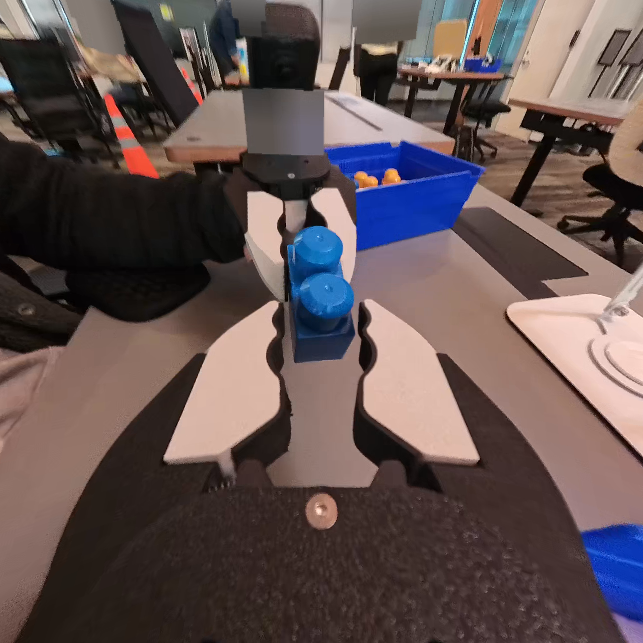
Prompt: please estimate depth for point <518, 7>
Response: 409.4 cm.

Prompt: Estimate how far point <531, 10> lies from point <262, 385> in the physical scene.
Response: 692.1 cm.

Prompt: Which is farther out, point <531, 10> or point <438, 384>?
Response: Point <531, 10>.

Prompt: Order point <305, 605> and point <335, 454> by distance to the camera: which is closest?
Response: Point <305, 605>.

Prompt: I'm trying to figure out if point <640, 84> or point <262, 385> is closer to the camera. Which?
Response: Point <262, 385>.

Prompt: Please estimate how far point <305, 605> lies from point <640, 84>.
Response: 577.7 cm.

